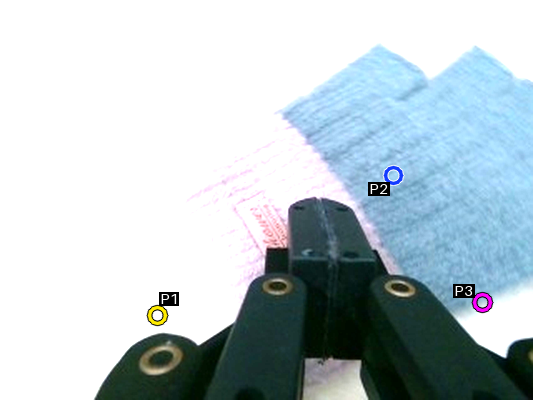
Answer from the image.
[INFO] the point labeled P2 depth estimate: 0.121 metres
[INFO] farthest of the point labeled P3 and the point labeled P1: the point labeled P1
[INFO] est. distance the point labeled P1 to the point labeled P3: 0.096 metres
